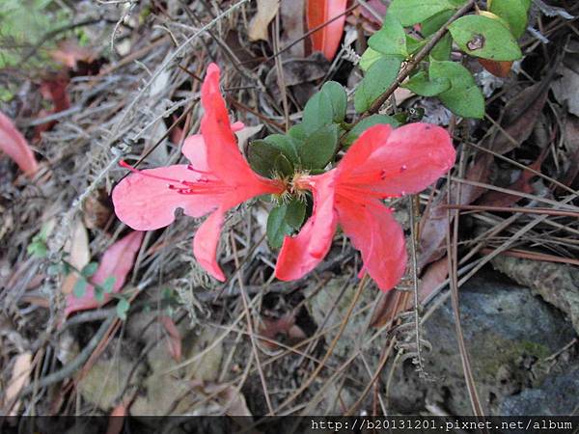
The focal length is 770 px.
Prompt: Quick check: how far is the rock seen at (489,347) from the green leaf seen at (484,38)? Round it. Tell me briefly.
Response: They're about 12 centimeters apart.

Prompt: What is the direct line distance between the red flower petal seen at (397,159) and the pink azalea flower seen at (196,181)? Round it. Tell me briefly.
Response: The distance is about 6 centimeters.

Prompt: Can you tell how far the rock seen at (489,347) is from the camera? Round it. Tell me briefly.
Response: 30 centimeters.

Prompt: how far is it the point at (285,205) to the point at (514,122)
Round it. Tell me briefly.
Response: I get 11 centimeters.

